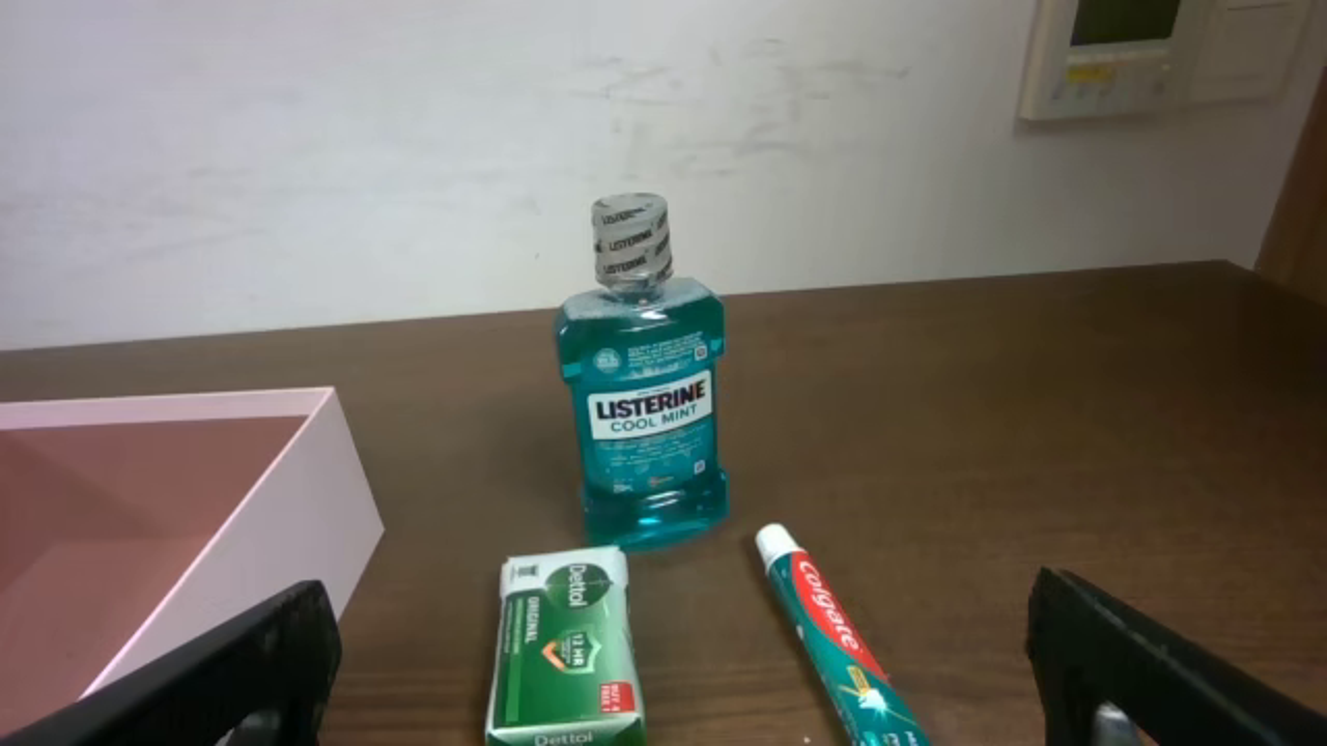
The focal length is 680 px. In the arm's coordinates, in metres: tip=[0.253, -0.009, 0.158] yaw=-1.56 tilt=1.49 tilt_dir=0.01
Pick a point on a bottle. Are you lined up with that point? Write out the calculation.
Bottle: at (637, 330)
Going straight down, the gripper lands: below the picture
Error right in the picture ≈ -0.012 m
Error up in the picture ≈ 0.192 m
Picture right, in the arm's axes = (cos(yaw), sin(yaw)) = (cos(-1.56), sin(-1.56)) = (0.011, -1.000)
Picture up, in the arm's axes = (-sin(yaw), cos(yaw)) = (1.000, 0.011)
Move = error right × picture right + error up × picture up = -0.012 × (0.011, -1.000) + 0.192 × (1.000, 0.011) = (0.192, 0.014) m
New position = tip + move = (0.253, -0.009) + (0.192, 0.014) = (0.445, 0.005) m
Distance to move = √(0.192² + 0.014²) = 0.193 m
Lined up (within 0.02 m)? 0.193 ≥ 0.02, so no
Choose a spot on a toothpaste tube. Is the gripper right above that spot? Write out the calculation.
Toothpaste tube: at (791, 570)
Going straight down, the gripper lands: below the picture
Error right in the picture ≈ 0.051 m
Error up in the picture ≈ 0.155 m
Picture right, in the arm's axes = (cos(yaw), sin(yaw)) = (cos(-1.56), sin(-1.56)) = (0.011, -1.000)
Picture up, in the arm's axes = (-sin(yaw), cos(yaw)) = (1.000, 0.011)
Move = error right × picture right + error up × picture up = 0.051 × (0.011, -1.000) + 0.155 × (1.000, 0.011) = (0.156, -0.049) m
New position = tip + move = (0.253, -0.009) + (0.156, -0.049) = (0.409, -0.058) m
Distance to move = √(0.156² + (-0.049)²) = 0.164 m
Lined up (within 0.02 m)? 0.164 ≥ 0.02, so no
